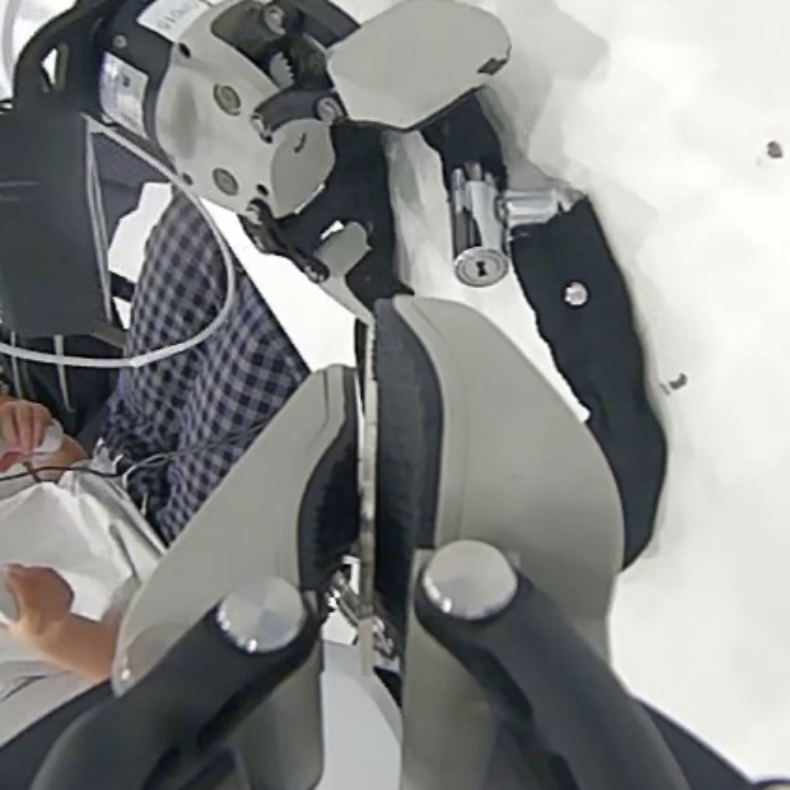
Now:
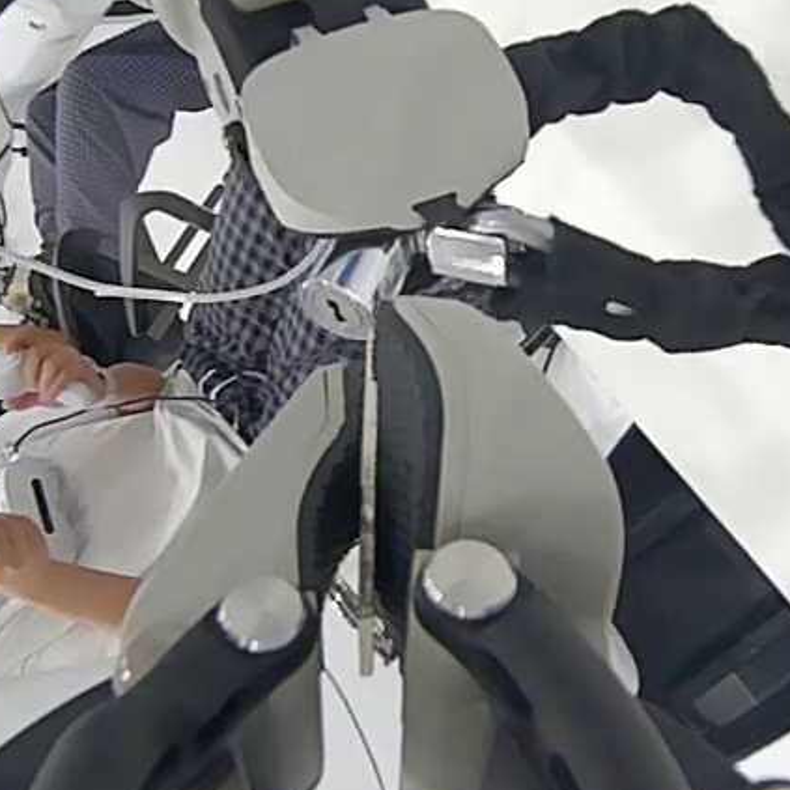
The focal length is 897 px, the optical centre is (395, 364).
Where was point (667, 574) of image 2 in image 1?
hidden
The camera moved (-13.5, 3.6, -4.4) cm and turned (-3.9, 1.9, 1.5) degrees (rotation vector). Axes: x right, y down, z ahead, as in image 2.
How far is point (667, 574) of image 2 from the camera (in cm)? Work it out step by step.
Match in image 1: hidden, so can't triangulate
Estimated depth ≈ 96.2 cm
